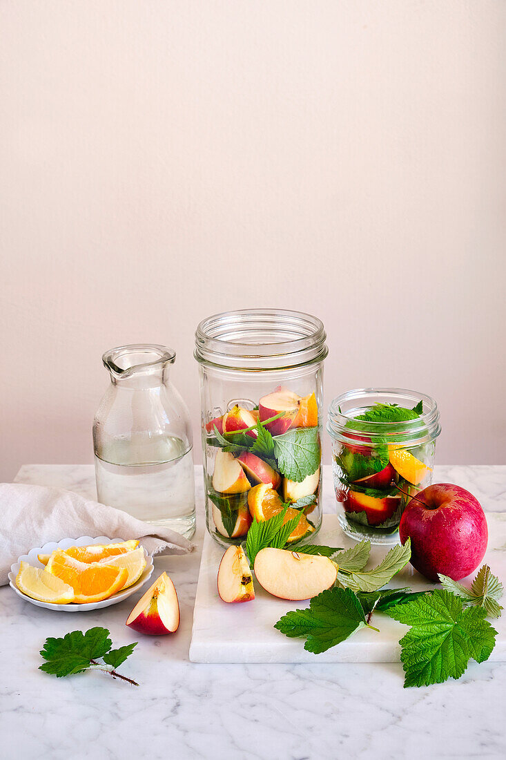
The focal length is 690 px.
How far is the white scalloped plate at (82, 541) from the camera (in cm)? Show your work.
Edge pixels: (8, 579), (153, 568)
Physical size: about 16.9 cm
Apparent size = sqrt((153 - 8)^2 + (579 - 568)^2) = 145 px
Depth = focal length * physical size / apparent size = 690 * 16.9 / 145 = 80.4 cm
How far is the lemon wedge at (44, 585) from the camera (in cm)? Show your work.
Edge pixels: (17, 574), (74, 597)
Physical size: about 6.7 cm
Apparent size = sqrt((74 - 17)^2 + (597 - 574)^2) = 61 px
Depth = focal length * physical size / apparent size = 690 * 6.7 / 61 = 75.8 cm
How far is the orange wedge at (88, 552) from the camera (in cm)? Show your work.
Edge pixels: (38, 559), (139, 547)
Physical size: about 11.8 cm
Apparent size = sqrt((139 - 38)^2 + (559 - 547)^2) = 102 px
Depth = focal length * physical size / apparent size = 690 * 11.8 / 102 = 79.8 cm
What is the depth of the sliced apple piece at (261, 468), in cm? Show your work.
Edge pixels: (240, 454), (277, 489)
Physical size: about 5.9 cm
Apparent size = sqrt((277 - 240)^2 + (489 - 454)^2) = 51 px
Depth = focal length * physical size / apparent size = 690 * 5.9 / 51 = 79.8 cm
